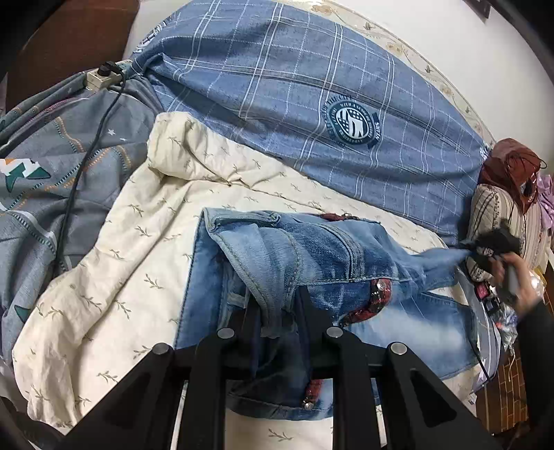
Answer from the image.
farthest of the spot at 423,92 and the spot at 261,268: the spot at 423,92
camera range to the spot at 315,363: 6.5 cm
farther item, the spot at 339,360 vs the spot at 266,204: the spot at 266,204
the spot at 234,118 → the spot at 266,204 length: 19.7 cm
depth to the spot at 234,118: 37.7 cm
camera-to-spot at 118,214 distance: 21.3 cm
